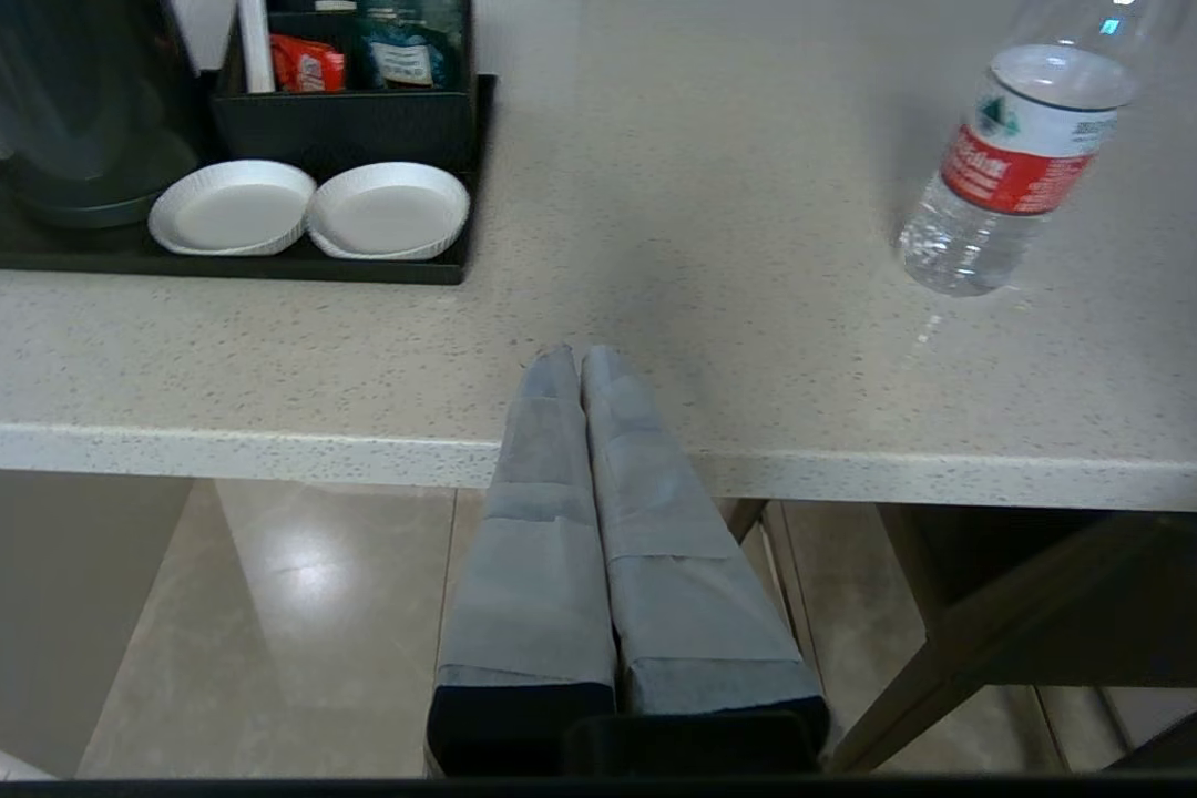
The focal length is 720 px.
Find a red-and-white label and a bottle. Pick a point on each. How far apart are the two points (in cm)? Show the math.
Red-and-white label: pixel (1024, 147), depth ≈ 34.7 cm
Bottle: pixel (1063, 75), depth ≈ 32.5 cm
Gap across the image ≈ 2.5 cm
Depth gap = 34.7 - 32.5 = 2.2 cm
Distance = √(gap across the image² + depth gap²) = √(2.5² + 2.2²) = 3.3 cm
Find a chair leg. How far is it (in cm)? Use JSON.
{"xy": [920, 696], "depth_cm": 62.4}
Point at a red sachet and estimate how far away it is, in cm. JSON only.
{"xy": [309, 64], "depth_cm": 48.1}
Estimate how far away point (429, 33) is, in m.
0.464
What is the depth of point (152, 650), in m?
1.162
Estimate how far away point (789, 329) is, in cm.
40.7
